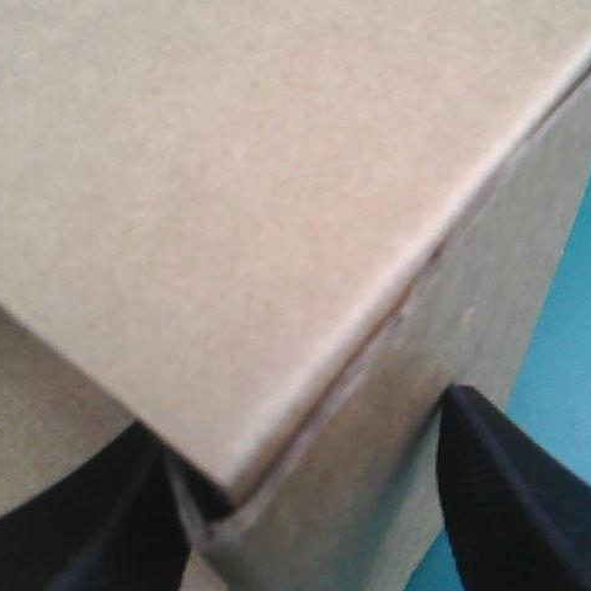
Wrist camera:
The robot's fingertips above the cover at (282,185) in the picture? No.
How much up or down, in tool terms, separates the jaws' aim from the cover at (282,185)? I'd say 5.5 cm up.
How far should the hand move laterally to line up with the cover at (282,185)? About 0.6 cm left, I think.
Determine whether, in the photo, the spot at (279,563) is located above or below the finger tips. In the photo, the spot at (279,563) is below the finger tips.
